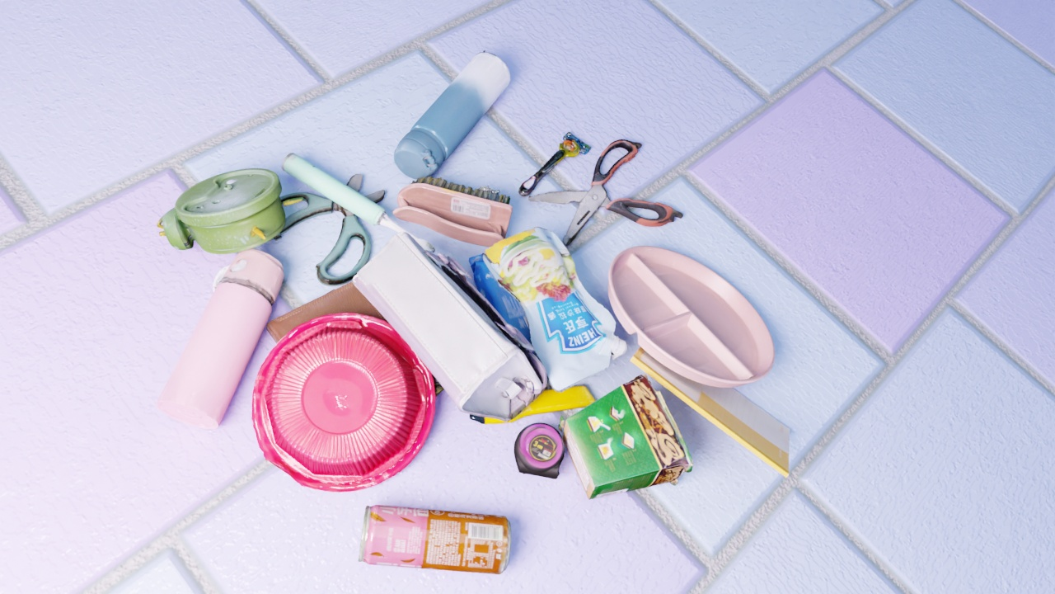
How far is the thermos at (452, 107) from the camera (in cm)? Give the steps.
Edge pixels: (501, 59), (403, 173)
Actual span across the line of sight ≈ 20.6 cm
Span in the image = √((501 - 403)² + (173 - 59)²) = 150 px
Focal length ≈ 760 px
Depth = focal length × actual span / span in the image = 760 × 20.6 / 150 = 104.4 cm
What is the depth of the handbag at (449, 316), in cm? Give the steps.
Edge pixels: (375, 255), (524, 408)
Actual span across the line of sight ≈ 23.2 cm
Span in the image = √((524 - 375)² + (408 - 255)²) = 214 px
Depth = focal length × actual span / span in the image = 760 × 23.2 / 214 = 82.4 cm
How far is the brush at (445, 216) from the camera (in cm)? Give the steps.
Edge pixels: (397, 195), (509, 223)
Actual span across the line of sight ≈ 14.6 cm
Span in the image = √((509 - 397)² + (223 - 195)²) = 115 px
Depth = focal length × actual span / span in the image = 760 × 14.6 / 115 = 96.5 cm
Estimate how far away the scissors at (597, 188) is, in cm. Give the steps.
Edge pixels: (540, 201), (637, 142)
Actual span across the line of sight ≈ 15.8 cm
Span in the image = √((637 - 540)² + (201 - 142)²) = 114 px
Depth = focal length × actual span / span in the image = 760 × 15.8 / 114 = 105.3 cm
